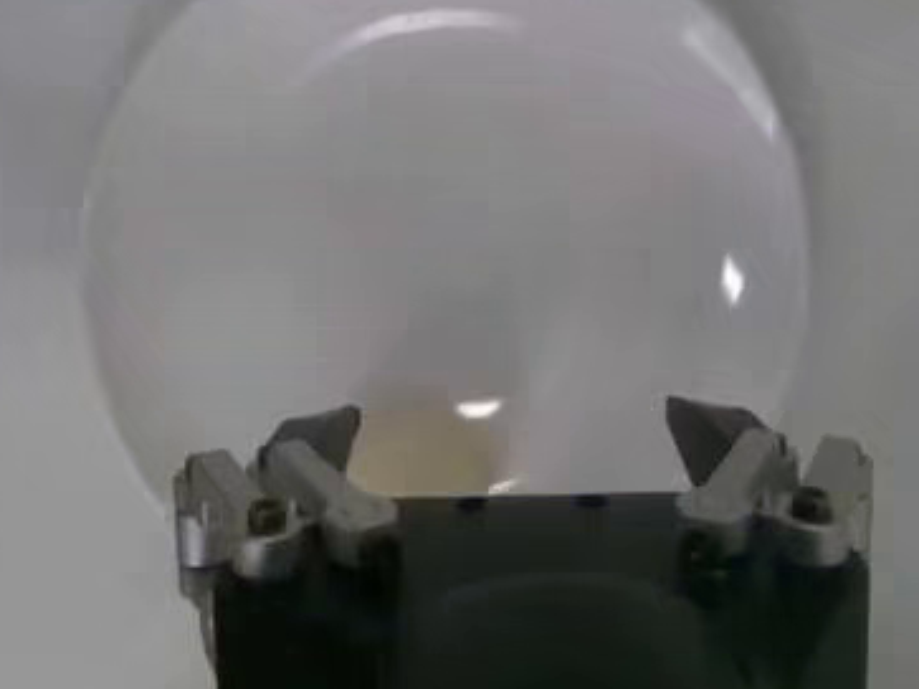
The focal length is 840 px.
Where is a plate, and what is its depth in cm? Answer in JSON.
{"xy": [441, 193], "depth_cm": 37.9}
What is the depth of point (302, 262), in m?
0.370
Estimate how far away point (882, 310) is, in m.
0.426
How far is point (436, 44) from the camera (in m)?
0.368
